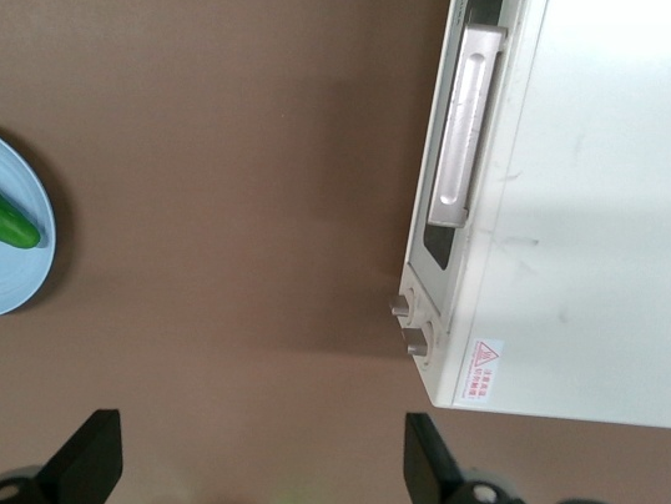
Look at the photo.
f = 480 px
Question: How far from the camera would you say the silver bar handle at (x=480, y=41) is?
Answer: approx. 30.3 cm

Question: right of the claw: the silver bar handle at (x=480, y=41)?
Answer: yes

